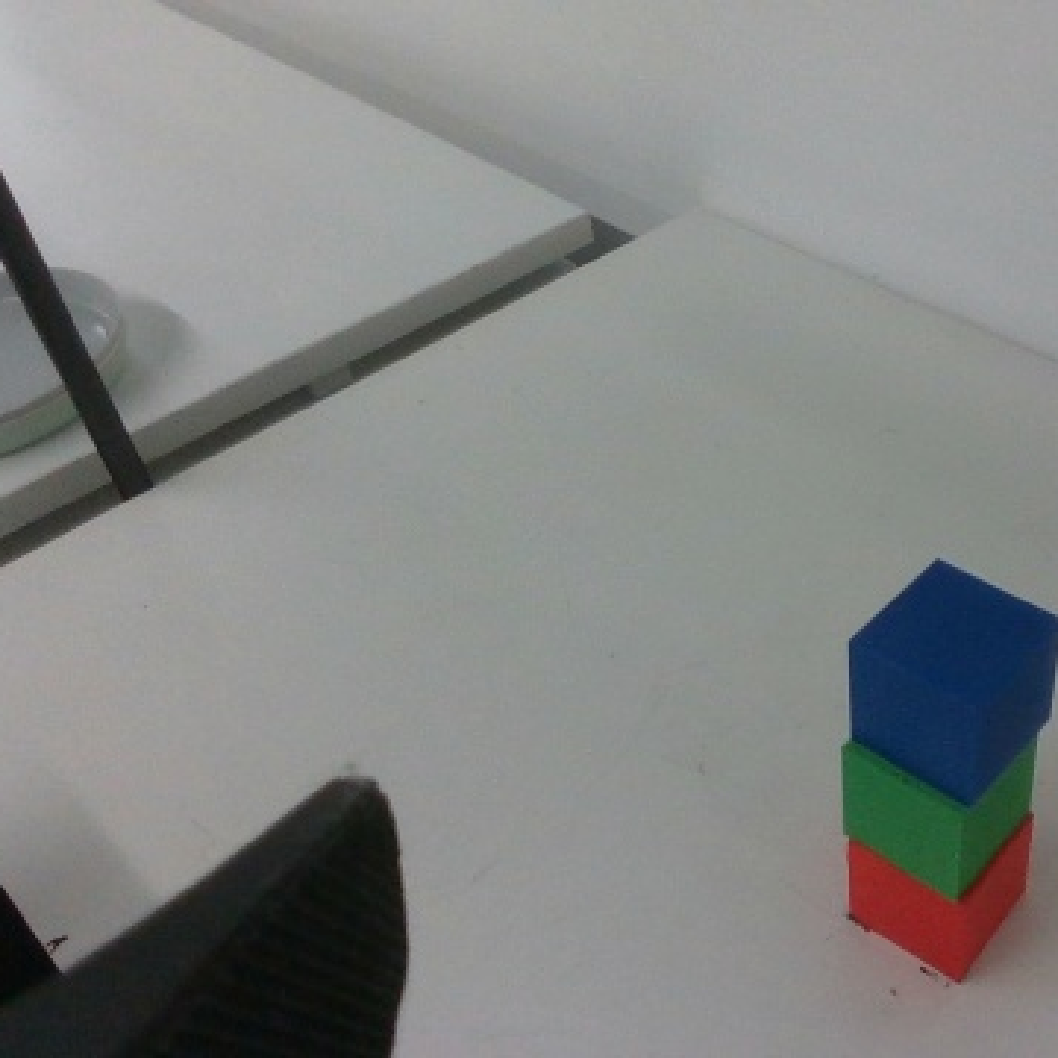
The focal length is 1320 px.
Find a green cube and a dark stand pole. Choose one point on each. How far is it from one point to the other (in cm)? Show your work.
Green cube: at (938, 836), depth ≈ 45.2 cm
Dark stand pole: at (95, 412), depth ≈ 70.3 cm
Offset across the image ≈ 43.6 cm
Depth offset = 70.3 - 45.2 = 25.1 cm
Straight-line distance = √(offset across the image² + depth offset²) = √(43.6² + 25.1²) = 50.3 cm
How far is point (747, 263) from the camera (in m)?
0.924
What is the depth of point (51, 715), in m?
0.627
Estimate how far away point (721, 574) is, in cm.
68.4
